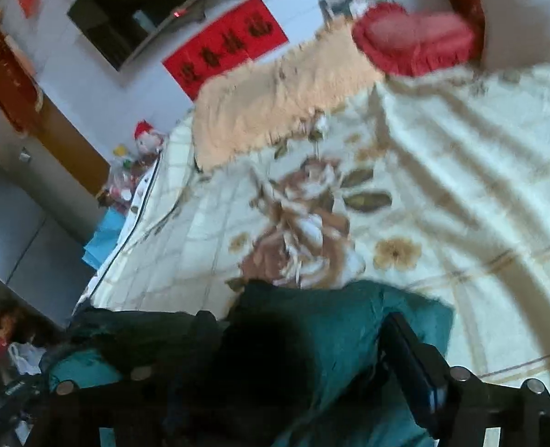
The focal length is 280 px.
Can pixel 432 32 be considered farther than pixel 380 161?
Yes

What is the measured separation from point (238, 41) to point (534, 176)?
3.477ft

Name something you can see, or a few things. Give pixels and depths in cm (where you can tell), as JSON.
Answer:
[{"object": "jacket", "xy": [417, 308]}, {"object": "grey fridge", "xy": [8, 234]}, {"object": "red cushion", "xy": [417, 37], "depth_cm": 55.7}, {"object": "white pillow", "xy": [541, 14]}]

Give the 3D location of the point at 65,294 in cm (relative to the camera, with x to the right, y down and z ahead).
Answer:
(-127.6, 39.5, 133.0)

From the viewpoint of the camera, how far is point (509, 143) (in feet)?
0.816

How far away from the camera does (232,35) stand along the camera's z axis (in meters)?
0.913

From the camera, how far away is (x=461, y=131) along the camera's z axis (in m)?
0.313

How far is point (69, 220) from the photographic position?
1585 mm

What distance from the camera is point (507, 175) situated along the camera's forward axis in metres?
0.227

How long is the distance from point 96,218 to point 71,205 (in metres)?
0.232

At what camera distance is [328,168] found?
44.1 centimetres

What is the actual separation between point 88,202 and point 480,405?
2027 millimetres

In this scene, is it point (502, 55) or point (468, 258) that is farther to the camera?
point (502, 55)

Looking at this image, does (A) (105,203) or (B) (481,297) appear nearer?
(B) (481,297)

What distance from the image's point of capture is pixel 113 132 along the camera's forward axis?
1231 mm

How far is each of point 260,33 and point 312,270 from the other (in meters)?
0.977

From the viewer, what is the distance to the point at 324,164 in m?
0.457

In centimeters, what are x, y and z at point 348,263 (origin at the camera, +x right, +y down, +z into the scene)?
(7.6, 4.1, 28.2)
